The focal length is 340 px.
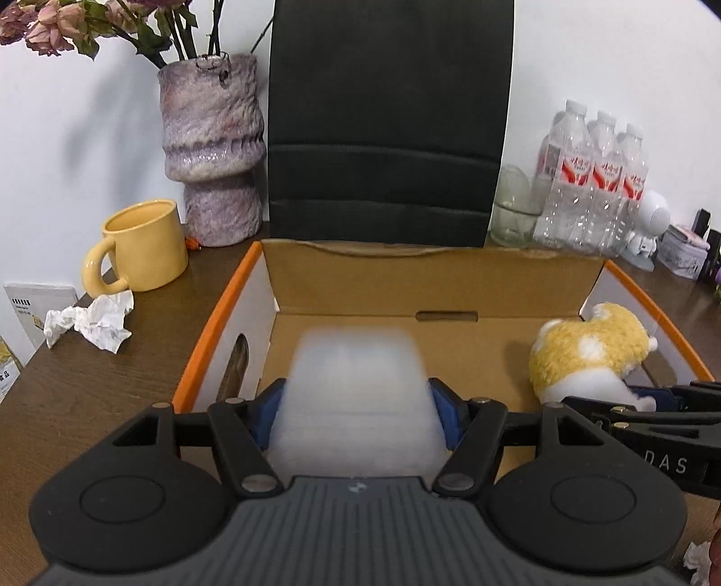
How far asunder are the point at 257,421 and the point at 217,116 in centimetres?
33.9

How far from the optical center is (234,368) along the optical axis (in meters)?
0.188

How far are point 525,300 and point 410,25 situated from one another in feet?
0.996

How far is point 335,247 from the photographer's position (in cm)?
26.1

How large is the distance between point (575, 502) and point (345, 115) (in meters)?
0.357

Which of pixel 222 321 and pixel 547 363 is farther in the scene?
pixel 547 363

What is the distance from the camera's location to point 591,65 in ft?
1.046

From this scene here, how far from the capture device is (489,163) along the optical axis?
0.326m

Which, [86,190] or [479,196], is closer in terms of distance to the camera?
[479,196]

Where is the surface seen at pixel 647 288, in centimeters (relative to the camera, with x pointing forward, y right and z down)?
(37.3, 44.1, -2.0)

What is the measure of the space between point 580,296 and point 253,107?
1.378 ft

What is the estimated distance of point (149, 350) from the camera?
252 mm

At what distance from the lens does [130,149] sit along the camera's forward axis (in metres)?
0.428

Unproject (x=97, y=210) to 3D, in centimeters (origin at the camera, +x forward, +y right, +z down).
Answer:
(48.7, -50.4, -17.7)

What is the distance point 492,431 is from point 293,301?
232 millimetres

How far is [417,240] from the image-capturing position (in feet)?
1.263

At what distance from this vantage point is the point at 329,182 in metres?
0.352

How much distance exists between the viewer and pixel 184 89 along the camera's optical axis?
27.5 centimetres

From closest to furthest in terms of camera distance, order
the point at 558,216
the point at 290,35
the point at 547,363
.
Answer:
1. the point at 547,363
2. the point at 290,35
3. the point at 558,216

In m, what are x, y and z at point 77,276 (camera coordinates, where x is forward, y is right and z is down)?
(0.576, -0.652, -0.057)

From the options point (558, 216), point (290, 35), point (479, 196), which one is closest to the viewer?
point (290, 35)

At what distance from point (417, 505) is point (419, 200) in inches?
13.67

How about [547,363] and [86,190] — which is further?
[86,190]
